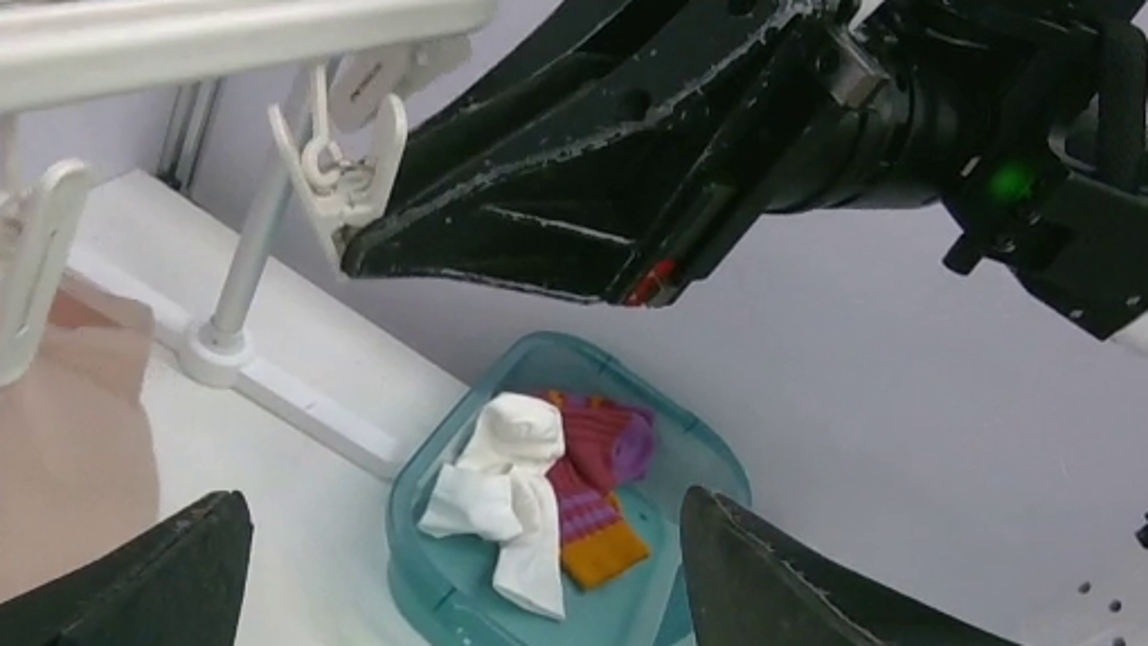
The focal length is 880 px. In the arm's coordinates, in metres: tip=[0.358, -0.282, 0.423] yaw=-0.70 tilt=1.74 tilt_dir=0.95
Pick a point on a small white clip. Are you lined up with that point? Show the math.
Small white clip: pixel (341, 190)
Going straight down, the gripper lands: below the picture
Offset right in the picture: about -0.033 m
Offset up in the picture: about 0.103 m
Picture right, in the arm's axes = (cos(yaw), sin(yaw)) = (cos(-0.70), sin(-0.70)) = (0.765, -0.644)
Picture up, in the arm's axes = (-sin(yaw), cos(yaw)) = (0.644, 0.765)
Move = offset right * picture right + offset up * picture up = -0.033 * (0.765, -0.644) + 0.103 * (0.644, 0.765) = (0.041, 0.100) m
New position = tip + move = (0.358, -0.282) + (0.041, 0.100) = (0.399, -0.182) m
Distance to move = sqrt(0.041^2 + 0.100^2) = 0.108 m
Lined up (within 0.02 m)? 0.108 >= 0.02, so no
